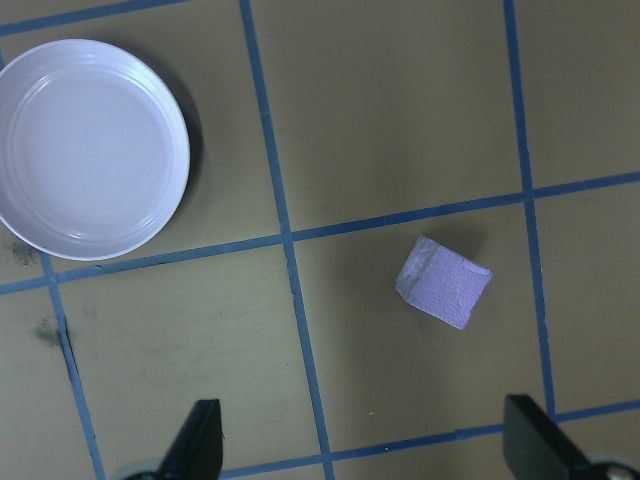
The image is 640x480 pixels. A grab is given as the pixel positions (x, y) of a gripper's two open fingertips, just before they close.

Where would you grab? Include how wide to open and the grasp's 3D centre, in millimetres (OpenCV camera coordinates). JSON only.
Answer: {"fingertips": [[396, 259], [483, 296]], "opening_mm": 90, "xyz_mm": [106, 38, 429]}

